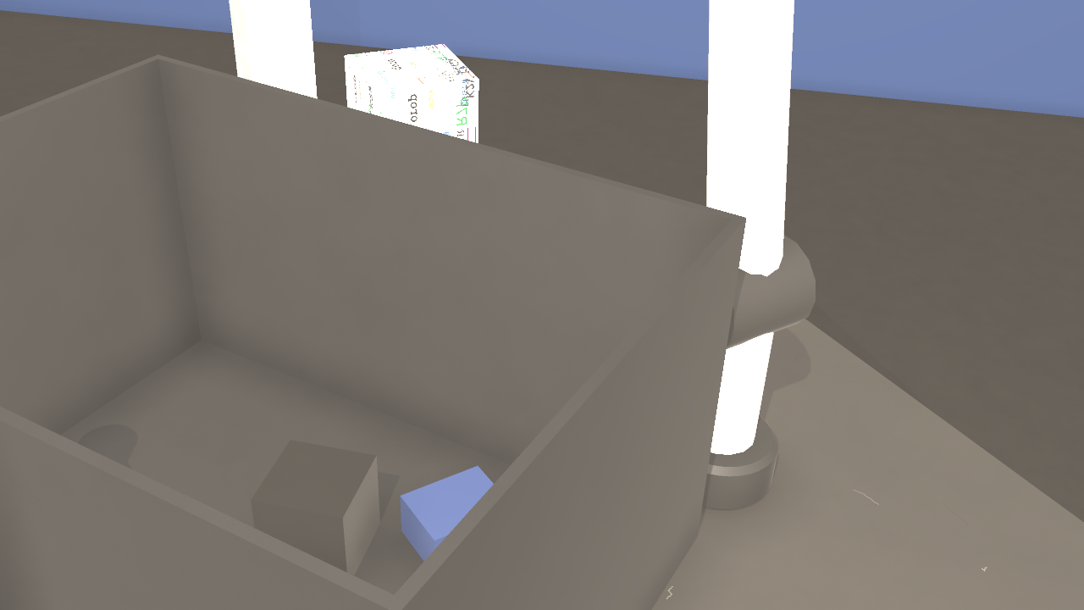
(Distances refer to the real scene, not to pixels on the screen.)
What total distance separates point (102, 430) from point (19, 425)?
35.0 centimetres

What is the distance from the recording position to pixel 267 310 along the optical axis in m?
0.776

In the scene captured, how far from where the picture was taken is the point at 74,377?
73.1cm

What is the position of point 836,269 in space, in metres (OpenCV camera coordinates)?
(0.685, -0.082, 2.610)

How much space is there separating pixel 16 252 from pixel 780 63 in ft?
1.477

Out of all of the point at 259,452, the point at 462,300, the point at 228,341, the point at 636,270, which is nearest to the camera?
the point at 636,270

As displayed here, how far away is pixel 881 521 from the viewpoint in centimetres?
69.9

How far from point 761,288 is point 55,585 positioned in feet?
1.258

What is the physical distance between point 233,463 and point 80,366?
4.77 inches

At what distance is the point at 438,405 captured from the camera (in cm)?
73.4

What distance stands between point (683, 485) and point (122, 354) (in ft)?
1.306

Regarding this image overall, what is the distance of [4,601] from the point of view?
19.06 inches

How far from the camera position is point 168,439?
0.735 meters

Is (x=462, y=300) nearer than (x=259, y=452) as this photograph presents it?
Yes

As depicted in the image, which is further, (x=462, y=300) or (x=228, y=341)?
(x=228, y=341)

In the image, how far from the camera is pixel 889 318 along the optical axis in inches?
96.09

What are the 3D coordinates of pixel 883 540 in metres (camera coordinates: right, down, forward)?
(0.209, 0.144, 0.685)

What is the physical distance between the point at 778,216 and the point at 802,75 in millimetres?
3058

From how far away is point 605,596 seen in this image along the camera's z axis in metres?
0.538

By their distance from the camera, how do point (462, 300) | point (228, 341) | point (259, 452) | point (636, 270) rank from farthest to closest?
point (228, 341) → point (259, 452) → point (462, 300) → point (636, 270)

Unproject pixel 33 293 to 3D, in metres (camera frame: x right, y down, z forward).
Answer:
(-0.309, -0.007, 0.681)

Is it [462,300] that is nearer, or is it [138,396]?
[462,300]

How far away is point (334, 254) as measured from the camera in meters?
0.716
